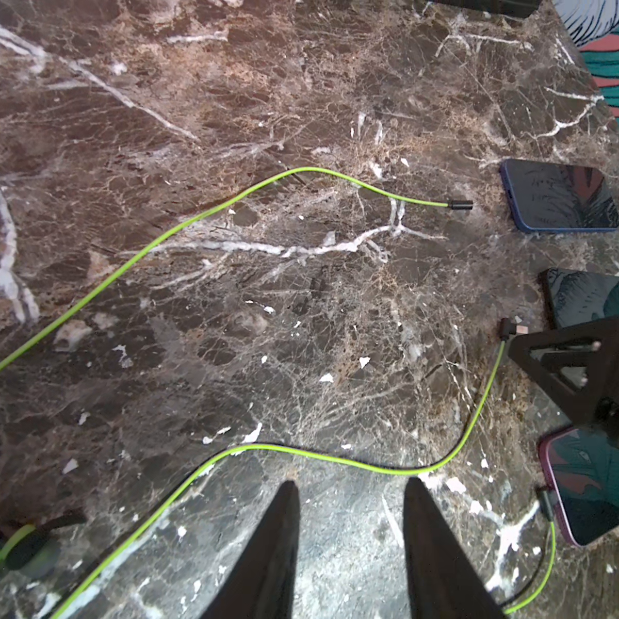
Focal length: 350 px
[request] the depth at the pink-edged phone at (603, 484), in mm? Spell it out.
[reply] two hundred seventy-three millimetres
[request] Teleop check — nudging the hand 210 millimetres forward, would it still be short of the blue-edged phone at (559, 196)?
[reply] yes
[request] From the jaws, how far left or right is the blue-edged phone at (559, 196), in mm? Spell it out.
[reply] two hundred fourteen millimetres right
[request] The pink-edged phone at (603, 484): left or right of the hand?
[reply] right
